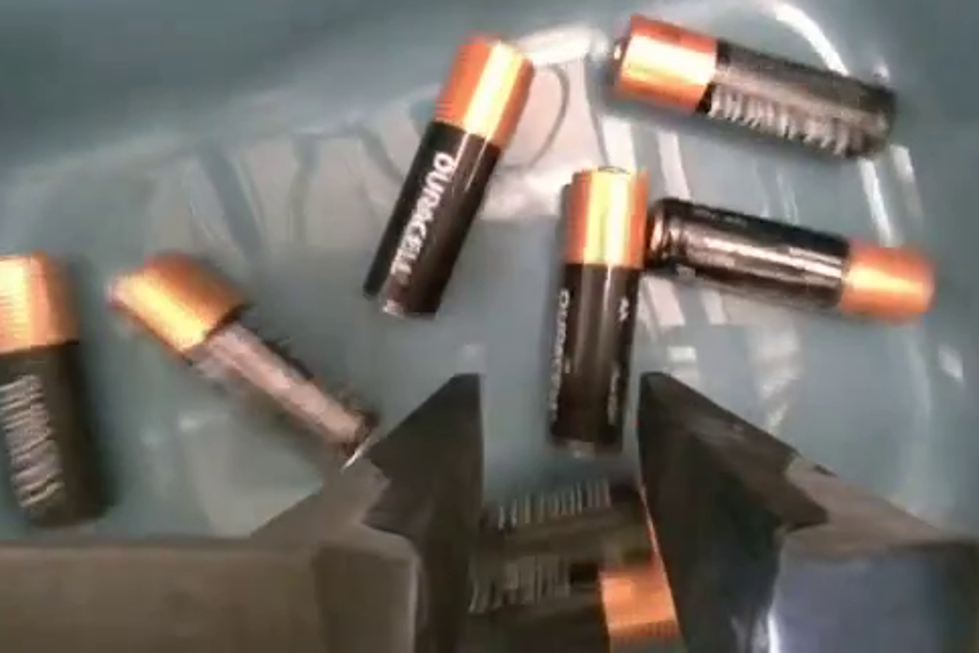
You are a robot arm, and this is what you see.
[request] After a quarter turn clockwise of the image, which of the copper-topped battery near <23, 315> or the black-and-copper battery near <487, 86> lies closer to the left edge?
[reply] The copper-topped battery.
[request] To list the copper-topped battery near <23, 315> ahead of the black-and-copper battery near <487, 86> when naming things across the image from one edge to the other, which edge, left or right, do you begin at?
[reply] Left.
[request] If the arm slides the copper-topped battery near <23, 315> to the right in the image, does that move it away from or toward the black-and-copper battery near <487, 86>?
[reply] Toward.
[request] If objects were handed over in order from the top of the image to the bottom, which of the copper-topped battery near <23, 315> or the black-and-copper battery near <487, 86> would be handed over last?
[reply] The copper-topped battery.
